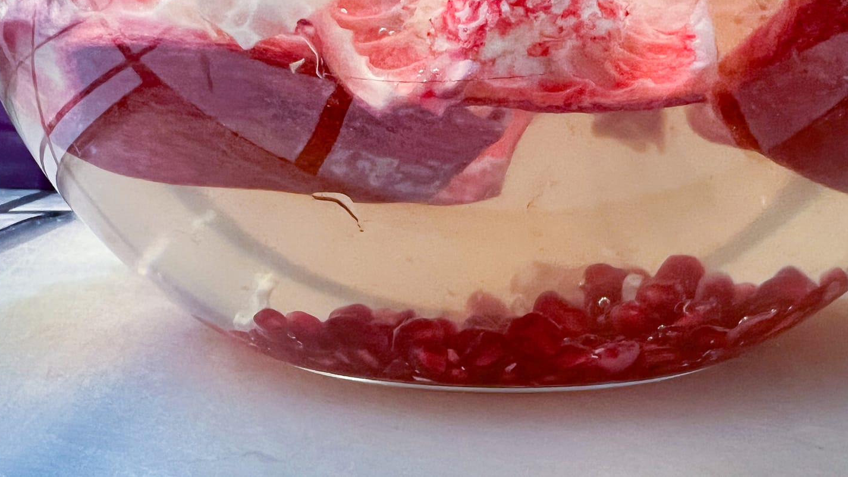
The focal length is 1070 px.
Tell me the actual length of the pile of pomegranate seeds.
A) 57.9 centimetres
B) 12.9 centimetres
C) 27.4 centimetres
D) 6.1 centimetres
B
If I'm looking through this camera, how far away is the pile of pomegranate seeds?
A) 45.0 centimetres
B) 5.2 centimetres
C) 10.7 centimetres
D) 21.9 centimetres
D
